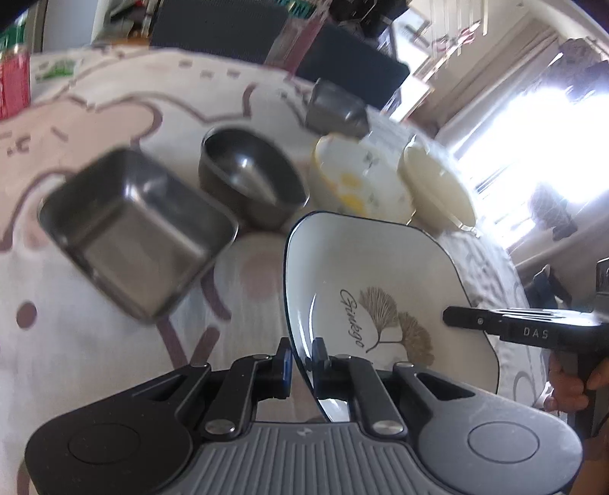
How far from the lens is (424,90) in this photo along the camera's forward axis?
6.232ft

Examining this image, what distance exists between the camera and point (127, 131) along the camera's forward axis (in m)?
0.24

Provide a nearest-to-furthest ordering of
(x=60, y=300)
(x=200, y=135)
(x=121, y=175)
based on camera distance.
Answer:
1. (x=60, y=300)
2. (x=121, y=175)
3. (x=200, y=135)

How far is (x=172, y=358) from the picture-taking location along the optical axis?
18.0 cm

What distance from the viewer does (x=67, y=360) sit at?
0.14m

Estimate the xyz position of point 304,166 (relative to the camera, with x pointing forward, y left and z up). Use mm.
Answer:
(346, -2, 143)

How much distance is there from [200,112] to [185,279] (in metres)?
0.24

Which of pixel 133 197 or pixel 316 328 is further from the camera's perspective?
pixel 133 197

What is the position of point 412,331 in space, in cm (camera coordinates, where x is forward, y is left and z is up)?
(20.9, -8.6, -4.1)

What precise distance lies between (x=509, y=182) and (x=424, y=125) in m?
1.12

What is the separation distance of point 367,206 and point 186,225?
0.23 metres

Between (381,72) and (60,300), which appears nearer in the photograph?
(60,300)

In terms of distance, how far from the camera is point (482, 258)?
489 mm

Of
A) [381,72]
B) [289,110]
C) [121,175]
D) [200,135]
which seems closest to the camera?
[121,175]

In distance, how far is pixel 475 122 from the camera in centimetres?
211.0

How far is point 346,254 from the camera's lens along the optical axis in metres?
0.20

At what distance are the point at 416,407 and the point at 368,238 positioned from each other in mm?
155

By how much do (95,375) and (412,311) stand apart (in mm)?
242

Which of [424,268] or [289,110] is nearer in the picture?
[424,268]

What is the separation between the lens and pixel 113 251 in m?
0.19

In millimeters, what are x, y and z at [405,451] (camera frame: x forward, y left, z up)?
(50, -22, -37)

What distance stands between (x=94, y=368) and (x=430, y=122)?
3.48 meters

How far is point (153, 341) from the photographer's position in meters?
0.18
